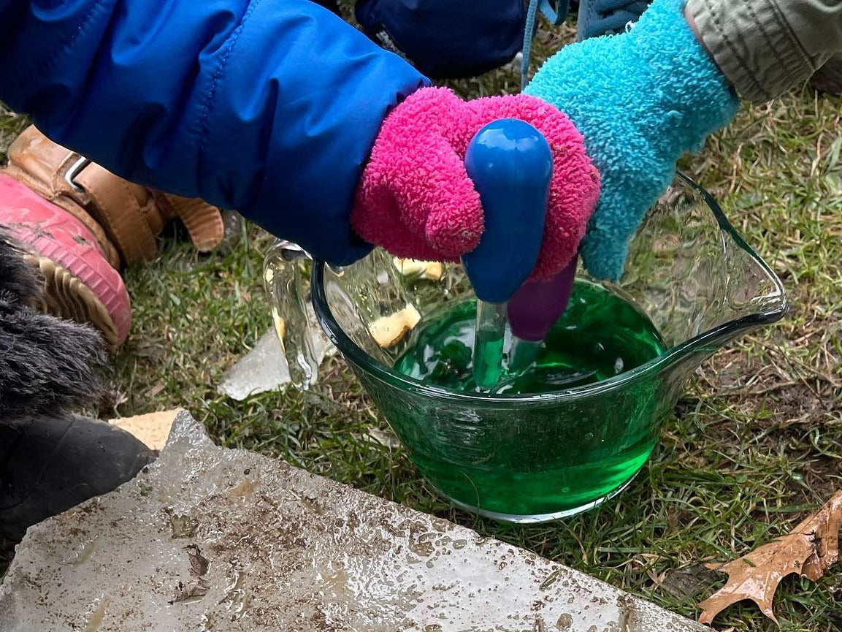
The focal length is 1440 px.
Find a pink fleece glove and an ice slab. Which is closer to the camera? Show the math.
Pink fleece glove: at (440, 183), depth ≈ 50.2 cm
Ice slab: at (267, 365), depth ≈ 72.7 cm
Depths: 50.2 < 72.7
Closer: pink fleece glove
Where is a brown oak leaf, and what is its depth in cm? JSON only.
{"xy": [784, 558], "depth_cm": 62.1}
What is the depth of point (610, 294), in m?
0.65
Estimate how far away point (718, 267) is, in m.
0.61
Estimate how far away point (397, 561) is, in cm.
56.9
